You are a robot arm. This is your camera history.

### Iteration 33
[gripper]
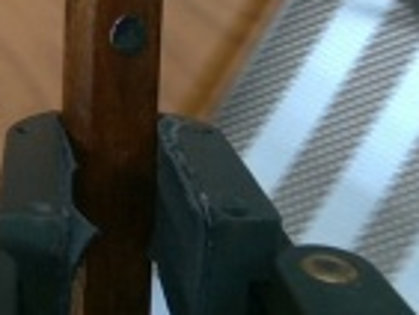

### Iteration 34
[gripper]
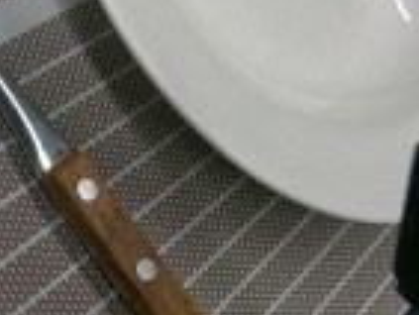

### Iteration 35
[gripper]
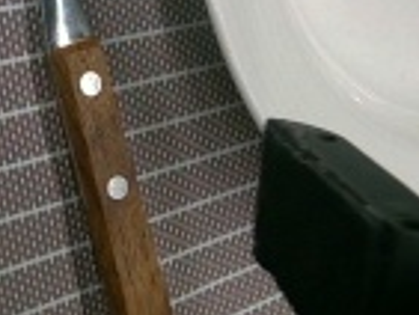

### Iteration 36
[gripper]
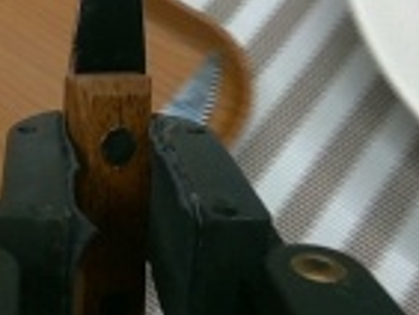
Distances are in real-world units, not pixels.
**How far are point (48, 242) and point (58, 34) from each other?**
18.7 cm

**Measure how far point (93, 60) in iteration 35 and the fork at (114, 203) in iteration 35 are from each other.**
3.5 cm

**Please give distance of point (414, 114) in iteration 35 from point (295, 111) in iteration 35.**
6.8 cm

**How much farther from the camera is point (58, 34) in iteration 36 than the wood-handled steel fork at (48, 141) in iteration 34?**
7.4 cm

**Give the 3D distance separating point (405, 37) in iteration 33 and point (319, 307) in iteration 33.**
12.8 cm

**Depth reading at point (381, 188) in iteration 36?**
23.8 cm

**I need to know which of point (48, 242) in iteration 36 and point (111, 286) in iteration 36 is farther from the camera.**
point (111, 286) in iteration 36

